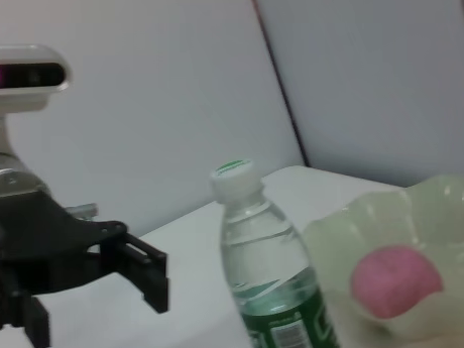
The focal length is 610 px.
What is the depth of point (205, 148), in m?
0.902
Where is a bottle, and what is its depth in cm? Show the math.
Position in the image: (270, 275)
Edges: (235, 300), (313, 270)
Apparent size = sqrt((313 - 235)^2 + (300 - 270)^2) = 84 px
True size: about 5.5 cm
Depth = focal length * true size / apparent size = 610 * 5.5 / 84 = 39.9 cm
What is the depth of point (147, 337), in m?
0.601
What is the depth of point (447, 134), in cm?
63.3
